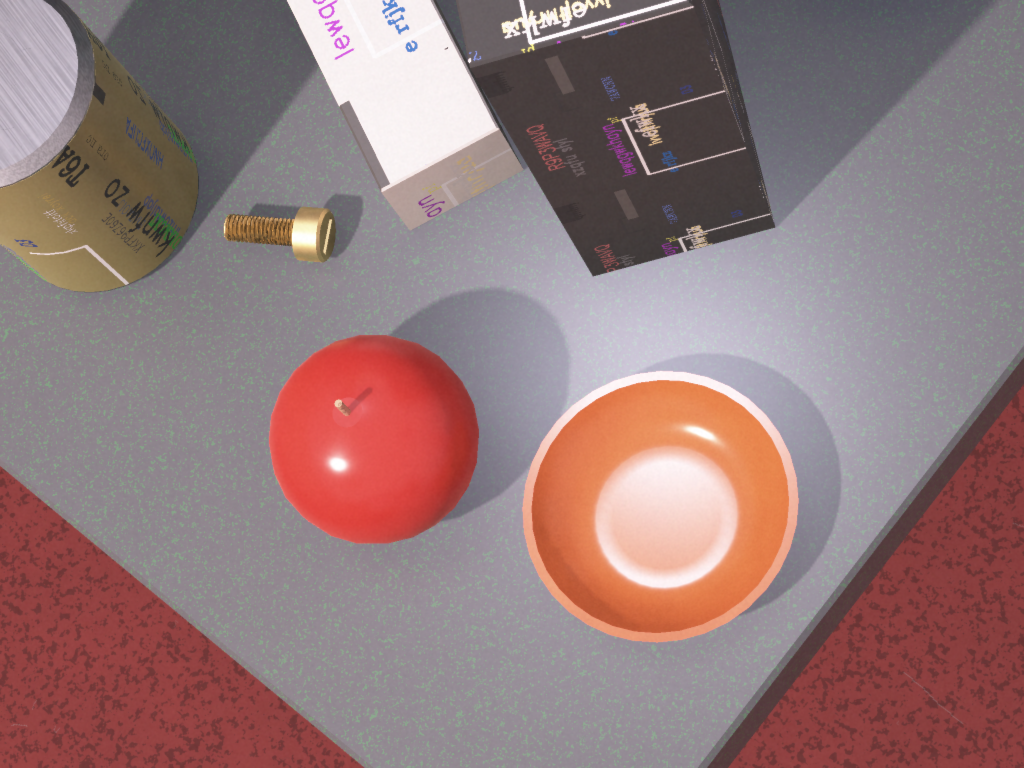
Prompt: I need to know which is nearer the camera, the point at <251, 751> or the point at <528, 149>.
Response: point at <528, 149>

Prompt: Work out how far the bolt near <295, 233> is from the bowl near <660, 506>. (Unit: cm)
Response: 16.2

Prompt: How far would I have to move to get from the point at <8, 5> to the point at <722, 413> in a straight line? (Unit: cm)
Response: 27.0

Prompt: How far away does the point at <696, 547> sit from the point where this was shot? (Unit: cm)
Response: 86.6

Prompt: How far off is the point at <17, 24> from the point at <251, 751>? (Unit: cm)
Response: 75.3

